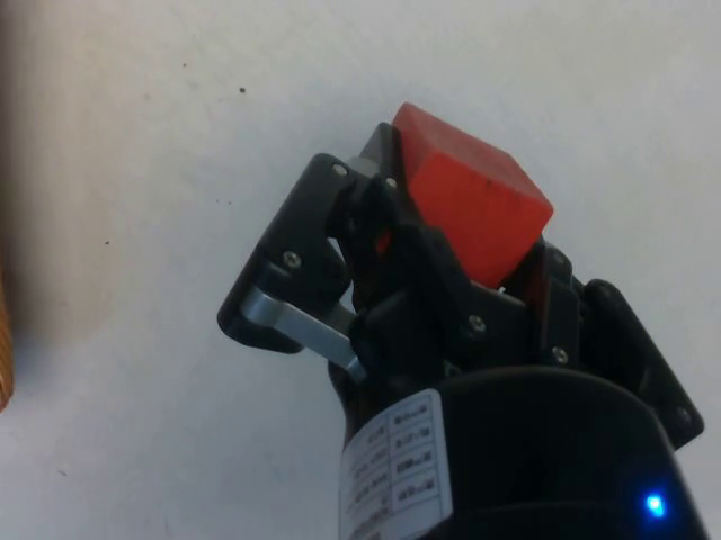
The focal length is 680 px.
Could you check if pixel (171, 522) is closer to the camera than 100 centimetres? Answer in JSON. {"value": true}
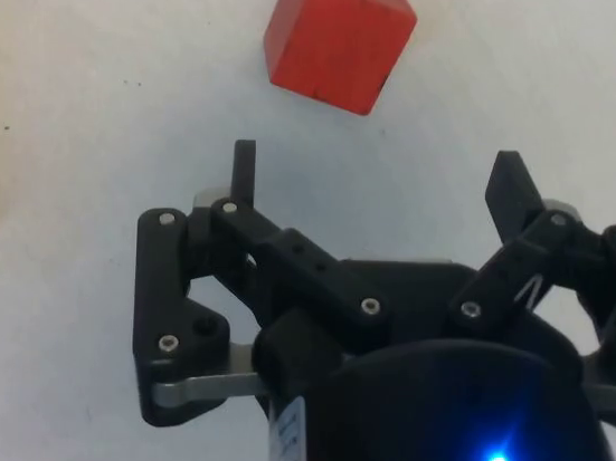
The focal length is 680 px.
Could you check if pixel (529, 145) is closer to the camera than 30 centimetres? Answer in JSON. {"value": false}
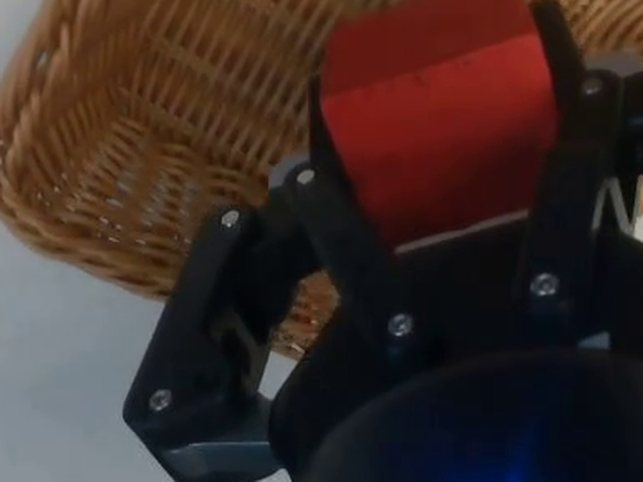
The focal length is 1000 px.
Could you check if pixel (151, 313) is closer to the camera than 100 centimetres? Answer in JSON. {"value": true}
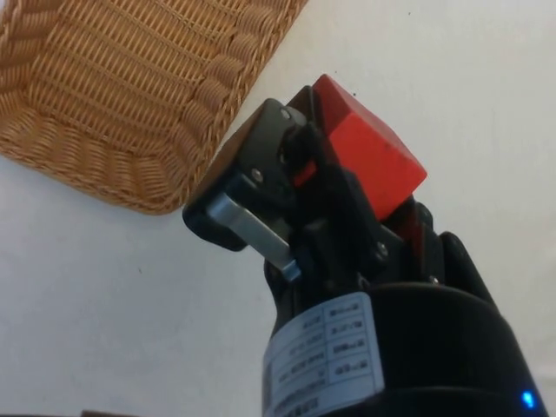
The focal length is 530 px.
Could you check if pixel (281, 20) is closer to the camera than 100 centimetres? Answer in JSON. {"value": true}
